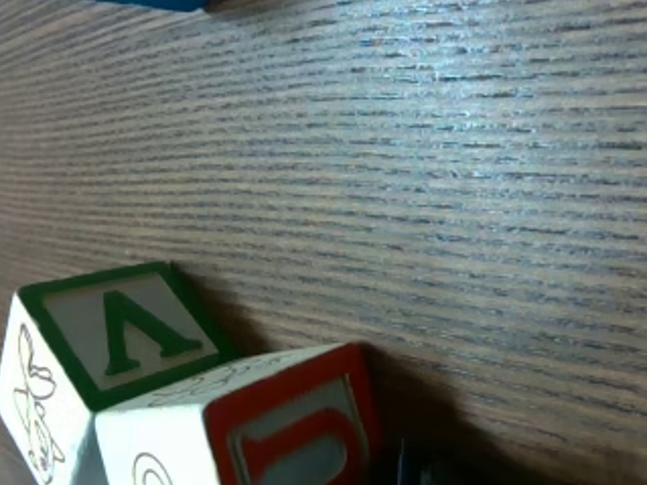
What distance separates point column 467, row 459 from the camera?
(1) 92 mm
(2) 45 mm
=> 1
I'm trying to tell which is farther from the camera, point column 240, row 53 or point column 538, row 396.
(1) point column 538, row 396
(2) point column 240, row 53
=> 2
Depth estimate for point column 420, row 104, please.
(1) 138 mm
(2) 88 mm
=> 2
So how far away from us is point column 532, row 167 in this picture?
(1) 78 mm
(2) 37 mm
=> 1
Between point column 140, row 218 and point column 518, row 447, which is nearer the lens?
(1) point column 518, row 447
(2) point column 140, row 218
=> 1
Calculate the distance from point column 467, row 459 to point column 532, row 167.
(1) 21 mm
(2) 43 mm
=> 2
